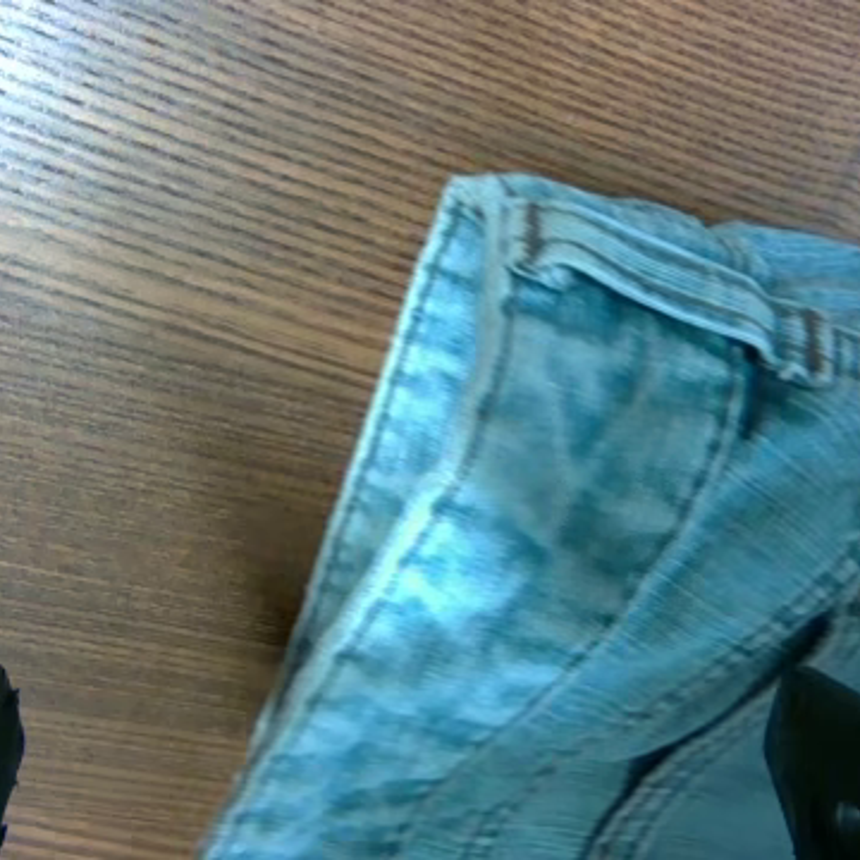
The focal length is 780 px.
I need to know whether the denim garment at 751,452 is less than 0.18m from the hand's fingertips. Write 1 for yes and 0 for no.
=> 1
